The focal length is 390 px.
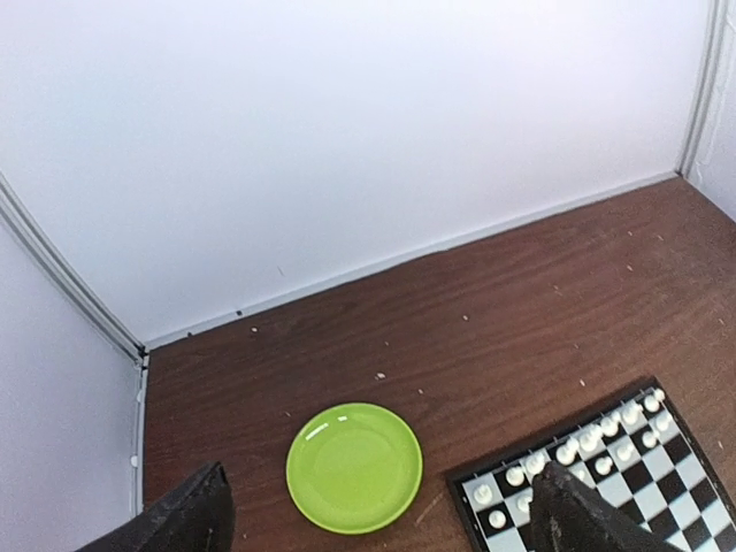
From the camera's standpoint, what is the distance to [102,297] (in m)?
0.524

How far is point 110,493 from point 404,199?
2.028ft

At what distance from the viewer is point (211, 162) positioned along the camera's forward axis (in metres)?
0.443

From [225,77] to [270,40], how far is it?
0.066 meters

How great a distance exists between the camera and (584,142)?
0.562 m

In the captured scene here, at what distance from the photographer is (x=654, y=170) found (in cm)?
64.6

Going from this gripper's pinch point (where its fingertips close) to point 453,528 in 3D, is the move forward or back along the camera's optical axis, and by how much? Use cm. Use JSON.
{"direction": "forward", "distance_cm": 24.7}

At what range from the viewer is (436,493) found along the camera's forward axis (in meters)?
0.369

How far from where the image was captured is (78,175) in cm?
38.9

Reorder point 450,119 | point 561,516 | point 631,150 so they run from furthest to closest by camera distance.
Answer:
point 631,150
point 450,119
point 561,516

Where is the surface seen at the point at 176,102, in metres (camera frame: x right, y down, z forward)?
(-0.235, -0.215, 0.375)

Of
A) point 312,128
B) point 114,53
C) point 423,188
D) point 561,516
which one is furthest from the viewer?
point 423,188

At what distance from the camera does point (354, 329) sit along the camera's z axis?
0.537m

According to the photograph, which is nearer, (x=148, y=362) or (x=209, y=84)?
(x=209, y=84)

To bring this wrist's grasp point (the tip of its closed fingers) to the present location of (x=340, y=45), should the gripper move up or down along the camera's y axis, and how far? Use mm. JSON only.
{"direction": "up", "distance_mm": 331}

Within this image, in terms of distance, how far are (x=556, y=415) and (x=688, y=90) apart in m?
0.689

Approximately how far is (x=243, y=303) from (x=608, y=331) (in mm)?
554

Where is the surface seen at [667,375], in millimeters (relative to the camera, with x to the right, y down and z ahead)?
(369, 112, 391)

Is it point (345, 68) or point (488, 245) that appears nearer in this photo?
point (345, 68)

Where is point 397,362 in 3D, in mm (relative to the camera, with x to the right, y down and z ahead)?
(24, 96, 488)

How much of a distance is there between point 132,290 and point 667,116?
1.015 metres

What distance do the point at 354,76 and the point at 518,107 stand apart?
24.3cm

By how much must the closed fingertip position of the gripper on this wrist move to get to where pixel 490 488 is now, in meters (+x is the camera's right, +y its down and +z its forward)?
(0.112, 0.150, 0.252)

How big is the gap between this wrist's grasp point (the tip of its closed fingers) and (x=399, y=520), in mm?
326

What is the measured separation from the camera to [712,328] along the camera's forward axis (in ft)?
1.353

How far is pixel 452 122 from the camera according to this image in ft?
1.613

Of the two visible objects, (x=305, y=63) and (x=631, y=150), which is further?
(x=631, y=150)
